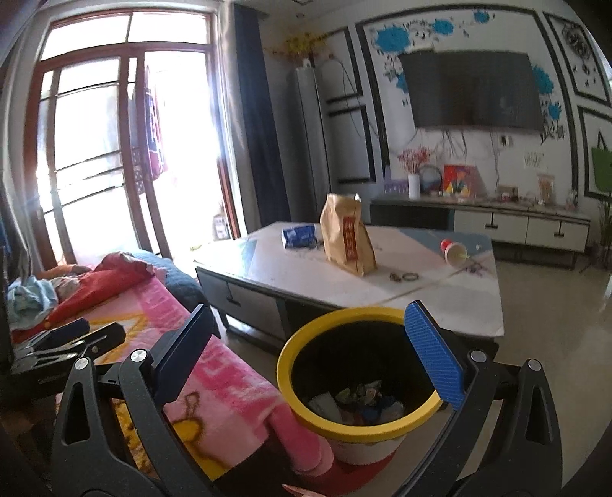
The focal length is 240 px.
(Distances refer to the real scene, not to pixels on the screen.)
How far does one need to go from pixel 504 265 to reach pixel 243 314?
173.5 centimetres

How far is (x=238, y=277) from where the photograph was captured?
0.866 metres

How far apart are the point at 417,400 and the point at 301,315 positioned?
44.2 centimetres

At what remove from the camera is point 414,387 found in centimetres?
36.1

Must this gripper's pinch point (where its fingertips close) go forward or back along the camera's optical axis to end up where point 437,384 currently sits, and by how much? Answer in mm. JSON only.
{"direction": "back", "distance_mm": 60}

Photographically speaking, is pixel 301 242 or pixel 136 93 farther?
pixel 136 93

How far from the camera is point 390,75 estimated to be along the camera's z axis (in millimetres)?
1715

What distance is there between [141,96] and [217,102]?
0.725 meters

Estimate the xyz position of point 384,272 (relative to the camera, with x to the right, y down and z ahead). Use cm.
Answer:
(25.4, 9.3, 73.3)

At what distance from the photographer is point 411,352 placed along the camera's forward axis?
1.211 feet

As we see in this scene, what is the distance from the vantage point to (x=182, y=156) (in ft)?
7.207

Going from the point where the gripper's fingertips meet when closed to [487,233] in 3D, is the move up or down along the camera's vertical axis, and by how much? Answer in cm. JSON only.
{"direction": "up", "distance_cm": 10.9}

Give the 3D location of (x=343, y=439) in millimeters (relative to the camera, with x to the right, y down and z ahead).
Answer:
(43, 226, 201)

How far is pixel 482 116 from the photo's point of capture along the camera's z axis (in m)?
1.304

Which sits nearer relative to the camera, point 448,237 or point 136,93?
point 448,237

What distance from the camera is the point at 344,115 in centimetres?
216.4

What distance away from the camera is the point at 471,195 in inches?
62.52

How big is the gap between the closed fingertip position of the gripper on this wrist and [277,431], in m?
0.218

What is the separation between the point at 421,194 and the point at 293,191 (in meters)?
1.210

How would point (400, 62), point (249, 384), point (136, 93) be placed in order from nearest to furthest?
point (249, 384) → point (136, 93) → point (400, 62)

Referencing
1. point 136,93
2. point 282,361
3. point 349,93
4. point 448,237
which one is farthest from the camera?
point 349,93

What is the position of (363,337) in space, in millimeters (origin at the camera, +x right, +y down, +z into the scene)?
(113, 185, 431)

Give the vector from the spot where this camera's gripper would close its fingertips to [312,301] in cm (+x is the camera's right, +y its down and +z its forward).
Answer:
(1.7, 12.7, 52.8)

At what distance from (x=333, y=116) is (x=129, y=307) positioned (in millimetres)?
2451

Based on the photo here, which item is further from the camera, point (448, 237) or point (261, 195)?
point (261, 195)

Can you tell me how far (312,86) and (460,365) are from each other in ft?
7.937

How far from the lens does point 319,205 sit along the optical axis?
90.95 inches
